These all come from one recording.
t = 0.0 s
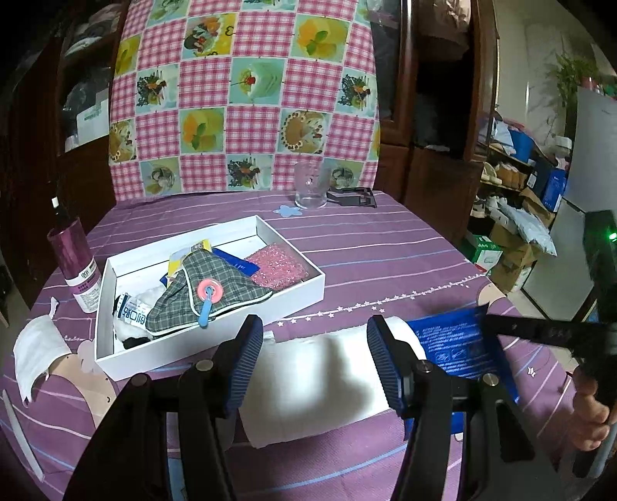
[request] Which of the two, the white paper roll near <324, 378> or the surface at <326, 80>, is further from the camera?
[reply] the surface at <326, 80>
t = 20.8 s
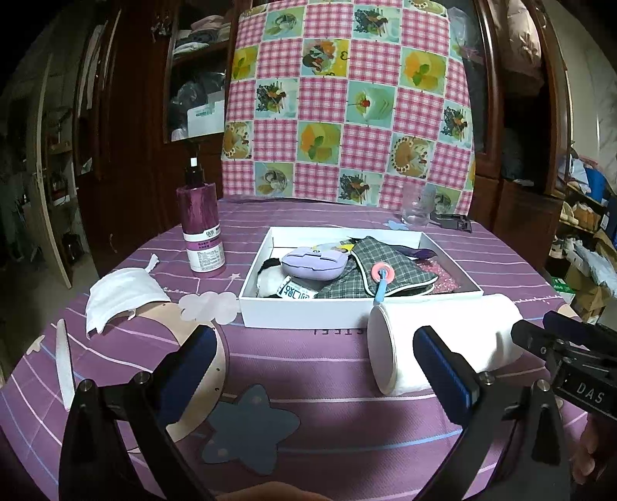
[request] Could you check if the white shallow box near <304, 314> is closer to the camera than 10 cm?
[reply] no
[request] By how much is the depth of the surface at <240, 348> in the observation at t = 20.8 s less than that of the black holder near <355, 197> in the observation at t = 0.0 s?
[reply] 33.9 cm
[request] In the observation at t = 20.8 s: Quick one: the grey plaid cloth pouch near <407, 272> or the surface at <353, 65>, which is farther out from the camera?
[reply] the surface at <353, 65>
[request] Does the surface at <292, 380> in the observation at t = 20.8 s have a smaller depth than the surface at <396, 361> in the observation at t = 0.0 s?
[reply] no
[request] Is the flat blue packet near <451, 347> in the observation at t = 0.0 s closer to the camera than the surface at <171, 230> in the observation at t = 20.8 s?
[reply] yes
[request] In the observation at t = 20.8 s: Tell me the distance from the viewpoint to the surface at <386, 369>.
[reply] approximately 15.5 cm
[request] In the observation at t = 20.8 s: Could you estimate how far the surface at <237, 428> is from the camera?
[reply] approximately 13.6 cm
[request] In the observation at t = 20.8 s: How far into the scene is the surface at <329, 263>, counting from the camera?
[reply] approximately 23.5 cm
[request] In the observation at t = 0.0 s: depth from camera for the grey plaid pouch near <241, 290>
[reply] approximately 21.6 cm
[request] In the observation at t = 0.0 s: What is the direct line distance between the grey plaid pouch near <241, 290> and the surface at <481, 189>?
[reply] approximately 137.9 cm
